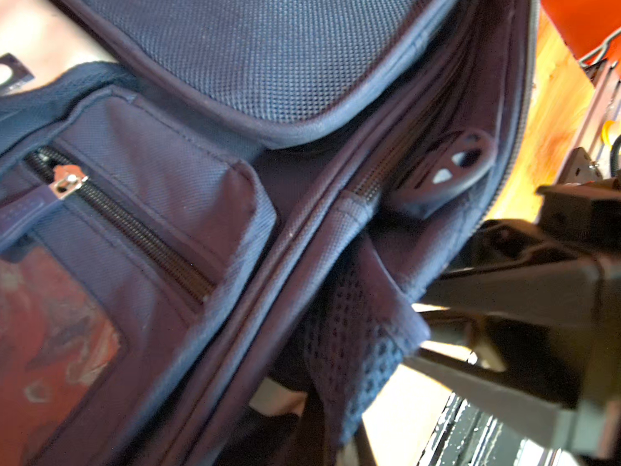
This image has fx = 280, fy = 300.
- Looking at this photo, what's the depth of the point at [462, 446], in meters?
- 0.292 m
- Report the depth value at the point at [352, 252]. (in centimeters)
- 8.6 cm
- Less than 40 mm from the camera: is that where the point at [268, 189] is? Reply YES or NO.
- NO
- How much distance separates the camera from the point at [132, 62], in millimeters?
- 116 mm
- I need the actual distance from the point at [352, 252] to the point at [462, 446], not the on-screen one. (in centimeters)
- 32.7 cm
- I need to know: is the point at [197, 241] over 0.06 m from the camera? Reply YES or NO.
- YES
